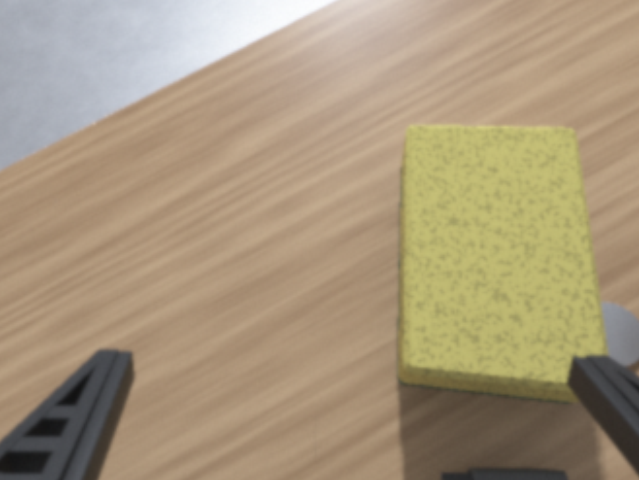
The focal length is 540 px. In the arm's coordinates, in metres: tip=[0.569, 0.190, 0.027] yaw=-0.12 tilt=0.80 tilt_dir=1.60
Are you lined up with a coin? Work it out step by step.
Coin: at (624, 335)
Where the gripper would land if it went straight down: (354, 415)
Error right in the image ≈ 0.095 m
Error up in the image ≈ 0.027 m
Image right, in the arm's axes = (cos(yaw), sin(yaw)) = (cos(-0.12), sin(-0.12)) = (0.993, -0.120)
Image up, in the arm's axes = (-sin(yaw), cos(yaw)) = (0.120, 0.993)
Move = error right * image right + error up * image up = 0.095 * (0.993, -0.120) + 0.027 * (0.120, 0.993) = (0.098, 0.015) m
Target = tip + move = (0.569, 0.190) + (0.098, 0.015) = (0.667, 0.205) m
Length of the move = sqrt(0.098^2 + 0.015^2) = 0.099 m
Lined up (within 0.02 m)? 0.099 >= 0.02, so no
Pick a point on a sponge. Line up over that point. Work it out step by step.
Sponge: at (496, 263)
Where the gripper would land if it went straight down: (354, 415)
Error right in the image ≈ 0.049 m
Error up in the image ≈ 0.044 m
Image right, in the arm's axes = (cos(yaw), sin(yaw)) = (cos(-0.12), sin(-0.12)) = (0.993, -0.120)
Image up, in the arm's axes = (-sin(yaw), cos(yaw)) = (0.120, 0.993)
Move = error right * image right + error up * image up = 0.049 * (0.993, -0.120) + 0.044 * (0.120, 0.993) = (0.054, 0.038) m
Target = tip + move = (0.569, 0.190) + (0.054, 0.038) = (0.623, 0.228) m
Length of the move = sqrt(0.054^2 + 0.038^2) = 0.066 m
Lined up to begin with (within 0.02 m)? 0.066 >= 0.02, so no
